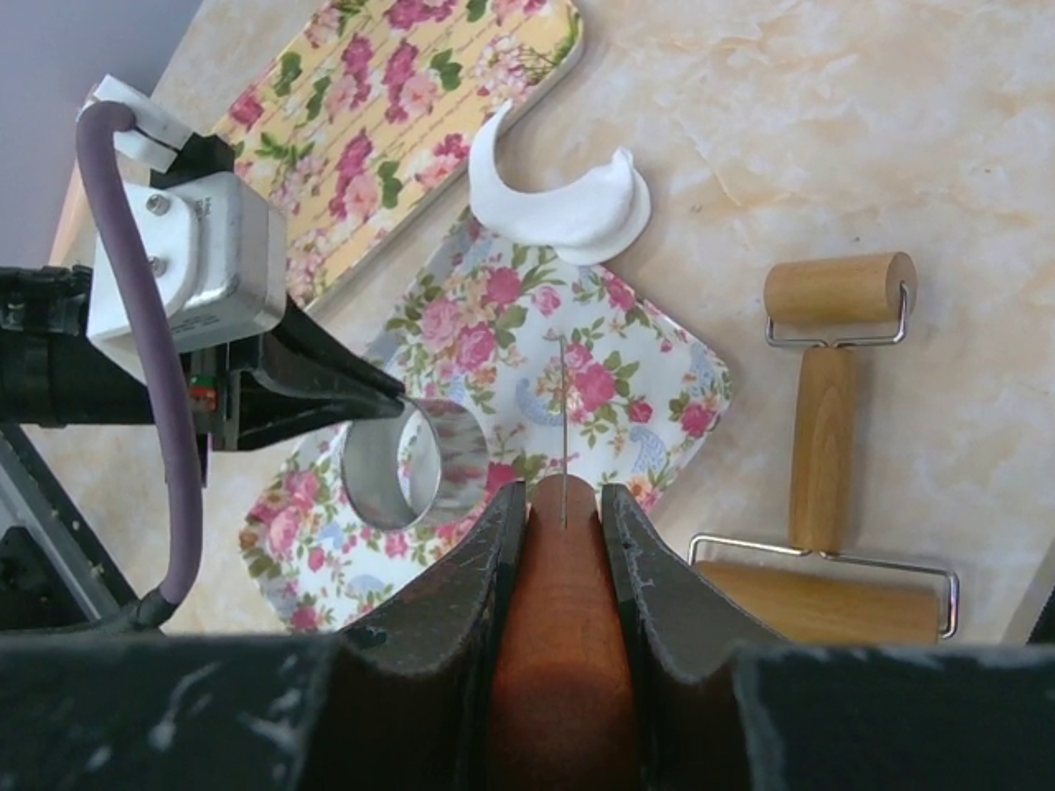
### How far should the jaws open to grab the brown wooden handle near x=823, y=432? Reply in plain English.
The brown wooden handle near x=823, y=432 measures 1.0 inches across.

### How far is the yellow floral tray near x=348, y=127 from the brown wooden handle near x=823, y=432? Reply in plain English.
The Euclidean distance from the yellow floral tray near x=348, y=127 to the brown wooden handle near x=823, y=432 measures 16.0 inches.

### Which of these two is further from the camera: the small wooden roller near x=858, y=289, the yellow floral tray? Reply in plain English.
Between the small wooden roller near x=858, y=289 and the yellow floral tray, the more distant from the lens is the yellow floral tray.

### Estimate the physical length of the brown wooden handle near x=823, y=432 from the picture. Reply in plain English.
The span of the brown wooden handle near x=823, y=432 along its longest direction is 3.5 inches.

